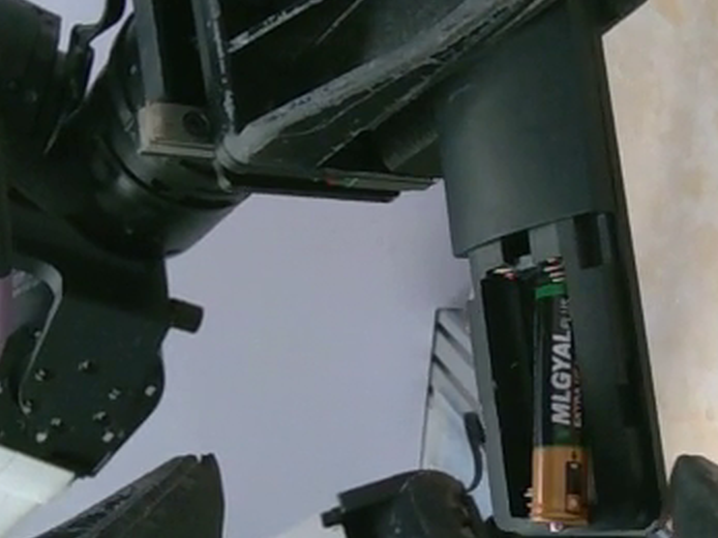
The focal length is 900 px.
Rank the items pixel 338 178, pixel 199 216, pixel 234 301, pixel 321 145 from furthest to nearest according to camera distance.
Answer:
1. pixel 234 301
2. pixel 199 216
3. pixel 338 178
4. pixel 321 145

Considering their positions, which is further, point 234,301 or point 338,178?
point 234,301

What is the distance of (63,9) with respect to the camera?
0.637 m

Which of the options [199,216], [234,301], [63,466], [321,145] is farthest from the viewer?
[234,301]

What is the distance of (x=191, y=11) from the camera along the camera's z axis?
216 mm

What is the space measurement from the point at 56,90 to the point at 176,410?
19.55 inches

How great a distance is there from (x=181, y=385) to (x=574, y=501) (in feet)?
2.016

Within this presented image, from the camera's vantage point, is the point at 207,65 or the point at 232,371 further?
the point at 232,371

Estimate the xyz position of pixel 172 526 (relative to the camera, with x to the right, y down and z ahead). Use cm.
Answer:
(-2.5, 3.5, 12.1)

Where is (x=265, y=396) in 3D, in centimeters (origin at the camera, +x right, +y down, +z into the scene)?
(-7.5, 10.6, 75.2)

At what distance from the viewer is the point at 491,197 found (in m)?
0.167

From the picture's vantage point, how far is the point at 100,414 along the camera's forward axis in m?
0.318

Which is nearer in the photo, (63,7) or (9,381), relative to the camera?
(9,381)

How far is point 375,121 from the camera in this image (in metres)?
0.189

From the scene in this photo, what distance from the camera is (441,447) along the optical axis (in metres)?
0.752

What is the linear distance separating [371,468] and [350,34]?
65.3cm

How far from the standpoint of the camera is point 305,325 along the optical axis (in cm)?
74.4

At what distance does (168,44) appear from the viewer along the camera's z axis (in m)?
0.212

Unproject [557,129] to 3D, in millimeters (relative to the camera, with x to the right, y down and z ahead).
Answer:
(35, -24, 156)

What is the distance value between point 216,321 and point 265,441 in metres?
0.117

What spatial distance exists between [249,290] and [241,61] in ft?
1.746

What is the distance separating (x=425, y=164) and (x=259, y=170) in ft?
0.123

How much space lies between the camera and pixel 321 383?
0.762 metres
